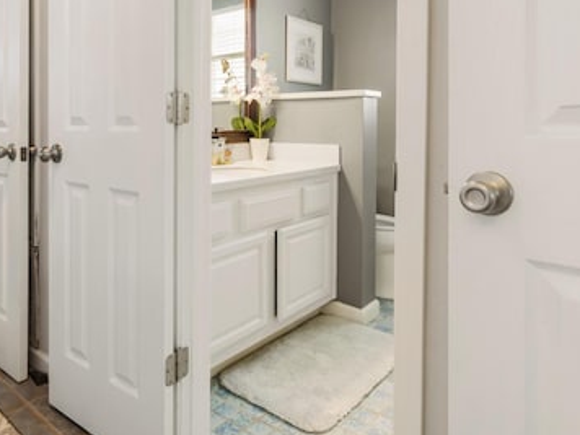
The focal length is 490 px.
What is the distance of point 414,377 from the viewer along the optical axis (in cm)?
94

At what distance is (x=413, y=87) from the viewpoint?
890 millimetres

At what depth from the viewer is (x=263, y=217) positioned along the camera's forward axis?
6.98 ft

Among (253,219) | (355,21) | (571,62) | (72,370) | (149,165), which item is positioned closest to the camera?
(571,62)

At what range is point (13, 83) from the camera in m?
1.85

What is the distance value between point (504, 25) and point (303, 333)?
2026mm

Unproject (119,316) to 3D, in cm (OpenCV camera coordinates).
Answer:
(-53, 31, 150)

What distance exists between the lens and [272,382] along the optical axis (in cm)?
206

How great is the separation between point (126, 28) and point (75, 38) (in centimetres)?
29

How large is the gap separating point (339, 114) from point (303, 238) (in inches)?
28.5

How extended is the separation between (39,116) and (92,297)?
0.84m

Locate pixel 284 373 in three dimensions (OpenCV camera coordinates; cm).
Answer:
(-3, 66, 213)

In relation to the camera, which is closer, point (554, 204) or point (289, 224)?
point (554, 204)

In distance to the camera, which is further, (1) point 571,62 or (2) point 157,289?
(2) point 157,289

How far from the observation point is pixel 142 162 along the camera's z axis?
1371 mm

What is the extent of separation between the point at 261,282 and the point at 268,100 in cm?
117

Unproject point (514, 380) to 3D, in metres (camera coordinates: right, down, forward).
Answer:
(0.34, 0.25, 0.82)

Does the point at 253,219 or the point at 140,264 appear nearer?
the point at 140,264

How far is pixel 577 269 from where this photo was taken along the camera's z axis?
751mm

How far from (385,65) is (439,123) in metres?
2.92

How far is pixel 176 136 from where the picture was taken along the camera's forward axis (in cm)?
137

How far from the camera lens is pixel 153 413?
1.43 m

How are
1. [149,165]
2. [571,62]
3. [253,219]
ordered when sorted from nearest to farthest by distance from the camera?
[571,62], [149,165], [253,219]
